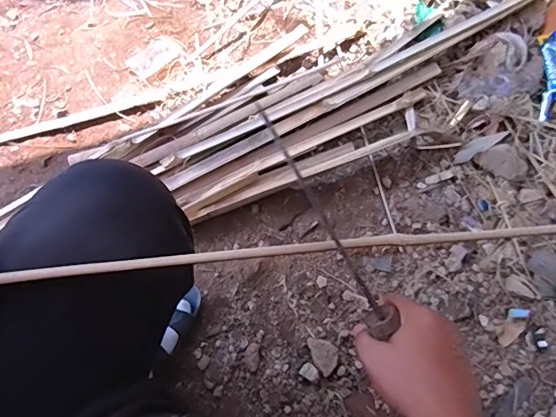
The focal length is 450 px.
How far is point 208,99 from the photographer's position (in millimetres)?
924

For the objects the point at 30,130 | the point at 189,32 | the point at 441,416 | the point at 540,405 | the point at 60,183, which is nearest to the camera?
the point at 441,416

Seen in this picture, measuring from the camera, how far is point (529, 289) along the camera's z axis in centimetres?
85.7

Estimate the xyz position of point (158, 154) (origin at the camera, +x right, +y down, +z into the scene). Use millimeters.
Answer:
(-232, -105, 860)

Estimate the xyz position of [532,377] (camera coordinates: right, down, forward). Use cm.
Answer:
(42.8, 28.6, 79.6)

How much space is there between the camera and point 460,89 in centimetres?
96.2

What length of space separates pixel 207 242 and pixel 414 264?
0.387 m

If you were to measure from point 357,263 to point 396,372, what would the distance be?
0.471 m

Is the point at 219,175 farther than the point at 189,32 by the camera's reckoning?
No

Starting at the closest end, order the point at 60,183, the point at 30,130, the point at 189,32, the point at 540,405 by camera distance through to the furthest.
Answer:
the point at 60,183 → the point at 540,405 → the point at 30,130 → the point at 189,32

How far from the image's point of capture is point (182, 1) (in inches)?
42.29

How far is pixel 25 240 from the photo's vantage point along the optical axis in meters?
0.386

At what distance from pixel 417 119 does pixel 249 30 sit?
433 mm

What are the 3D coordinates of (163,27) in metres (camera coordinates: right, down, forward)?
(-0.267, -0.424, 1.034)

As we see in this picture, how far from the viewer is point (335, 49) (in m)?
1.022

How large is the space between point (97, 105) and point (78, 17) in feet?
0.834

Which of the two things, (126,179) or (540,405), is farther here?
(540,405)

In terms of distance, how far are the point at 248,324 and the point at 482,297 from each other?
1.387 ft

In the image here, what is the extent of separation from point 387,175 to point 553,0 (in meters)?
0.566

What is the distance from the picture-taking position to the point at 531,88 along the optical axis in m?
0.954

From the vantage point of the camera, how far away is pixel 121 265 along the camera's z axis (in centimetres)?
37.9

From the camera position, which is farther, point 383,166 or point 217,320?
point 383,166

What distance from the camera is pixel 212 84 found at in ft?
3.096
